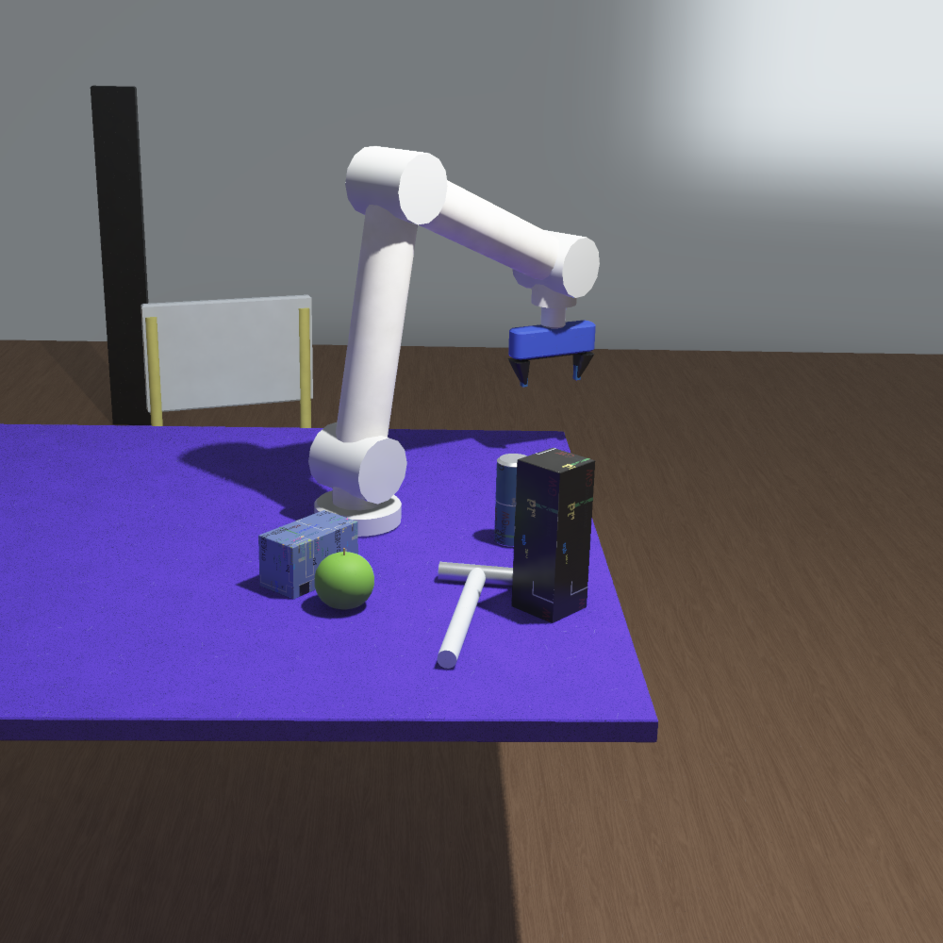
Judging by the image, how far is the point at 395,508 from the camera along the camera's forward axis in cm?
206.8

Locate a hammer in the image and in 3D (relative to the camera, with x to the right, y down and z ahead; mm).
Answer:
(466, 602), at (-7, 172, 1778)

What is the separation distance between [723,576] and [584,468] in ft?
7.47

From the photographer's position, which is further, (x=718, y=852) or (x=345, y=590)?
(x=718, y=852)

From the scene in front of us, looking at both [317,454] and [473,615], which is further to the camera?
[317,454]

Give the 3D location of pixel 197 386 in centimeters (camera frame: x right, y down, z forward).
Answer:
(-68.4, -21.3, 337.4)

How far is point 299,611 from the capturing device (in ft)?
5.90

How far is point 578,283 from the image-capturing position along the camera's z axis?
2.28 metres

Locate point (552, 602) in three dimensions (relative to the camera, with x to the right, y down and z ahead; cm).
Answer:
(10.6, 17.1, 177.2)

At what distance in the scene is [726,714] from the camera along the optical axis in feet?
10.41

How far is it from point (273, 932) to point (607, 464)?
270.8 cm

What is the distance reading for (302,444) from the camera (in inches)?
96.49

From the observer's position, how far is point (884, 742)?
120.84 inches

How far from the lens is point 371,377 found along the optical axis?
78.91 inches

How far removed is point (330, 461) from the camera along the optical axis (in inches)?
80.14

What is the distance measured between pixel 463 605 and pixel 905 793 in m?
1.53

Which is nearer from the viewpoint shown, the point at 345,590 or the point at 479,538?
the point at 345,590

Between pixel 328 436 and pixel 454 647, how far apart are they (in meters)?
0.52
